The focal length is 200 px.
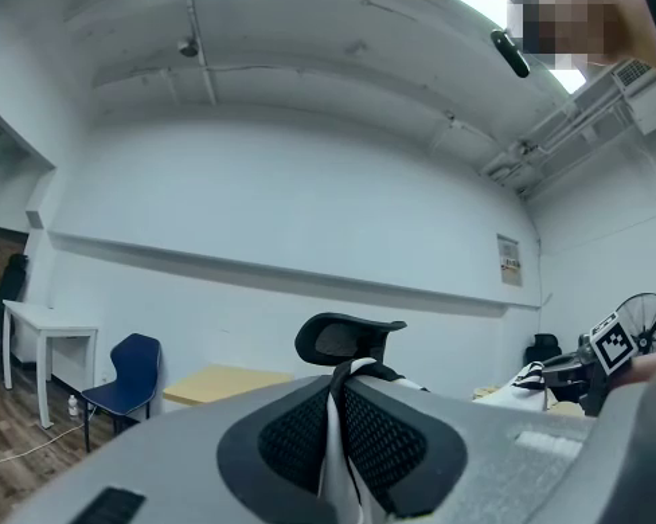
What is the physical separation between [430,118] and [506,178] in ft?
4.411

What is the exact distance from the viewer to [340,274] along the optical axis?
1.456 metres

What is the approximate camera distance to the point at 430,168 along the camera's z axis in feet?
6.056

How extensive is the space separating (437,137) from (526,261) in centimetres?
183.6

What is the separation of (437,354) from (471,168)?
211.6 centimetres

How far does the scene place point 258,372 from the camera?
1.296 m

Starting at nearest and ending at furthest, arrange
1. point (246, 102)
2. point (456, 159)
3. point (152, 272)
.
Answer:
1. point (152, 272)
2. point (246, 102)
3. point (456, 159)

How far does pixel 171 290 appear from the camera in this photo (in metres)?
1.355

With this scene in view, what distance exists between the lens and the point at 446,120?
1.486 m

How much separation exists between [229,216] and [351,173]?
105.2 centimetres

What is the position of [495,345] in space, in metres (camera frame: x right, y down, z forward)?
(1.751, 0.873, 1.647)

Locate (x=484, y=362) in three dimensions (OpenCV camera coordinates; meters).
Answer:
(1.578, 1.006, 1.592)

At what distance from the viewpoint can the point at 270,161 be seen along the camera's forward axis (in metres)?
1.577

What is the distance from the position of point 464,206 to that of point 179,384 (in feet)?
8.846

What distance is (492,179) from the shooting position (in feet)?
6.695

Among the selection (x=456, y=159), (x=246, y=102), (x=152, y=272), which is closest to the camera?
(x=152, y=272)

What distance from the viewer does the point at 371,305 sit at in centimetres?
154.9

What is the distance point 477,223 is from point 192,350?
9.296 feet

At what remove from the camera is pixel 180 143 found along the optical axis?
1.501 m

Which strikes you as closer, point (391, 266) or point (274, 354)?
point (274, 354)

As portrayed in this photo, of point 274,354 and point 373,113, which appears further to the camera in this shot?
point 373,113

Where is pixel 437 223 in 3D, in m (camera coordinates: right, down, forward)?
(1.000, -0.360, 1.705)
